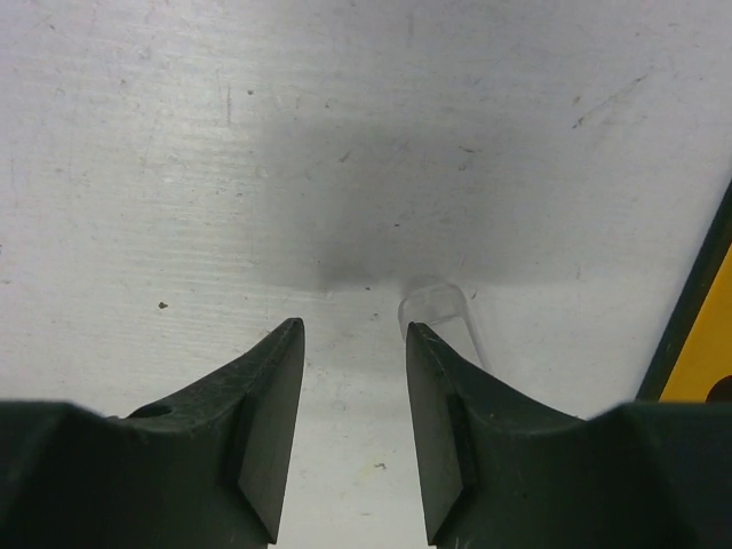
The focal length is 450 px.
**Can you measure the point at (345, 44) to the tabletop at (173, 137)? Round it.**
about 0.06 meters

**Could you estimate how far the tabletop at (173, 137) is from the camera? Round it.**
about 0.13 meters

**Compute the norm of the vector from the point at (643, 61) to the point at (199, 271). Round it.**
about 0.15 meters

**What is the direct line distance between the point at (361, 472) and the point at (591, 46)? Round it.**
about 0.21 meters

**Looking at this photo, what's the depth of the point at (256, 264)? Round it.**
about 0.16 meters

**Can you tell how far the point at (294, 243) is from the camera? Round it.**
about 0.15 meters

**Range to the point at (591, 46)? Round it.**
about 0.12 meters

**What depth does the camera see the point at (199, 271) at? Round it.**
about 0.16 meters

